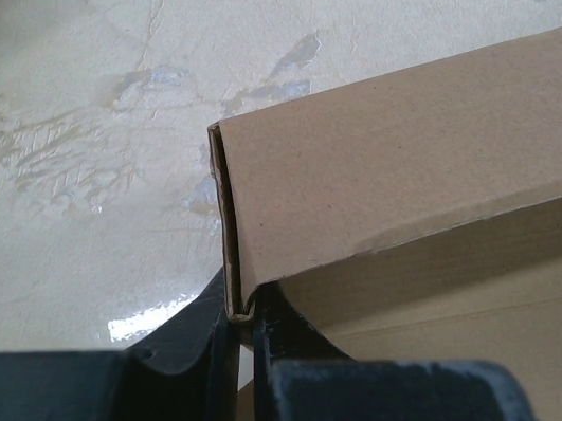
From the camera's viewpoint, the closer of point (380, 310) and point (179, 43) is point (380, 310).
From where the picture was taken, point (561, 368) is about 17.2 centimetres away.
In this image, the depth of point (410, 170) is roughly 9.0 centimetres.
From where the picture was taken, point (377, 150) is about 9.5 centimetres away.
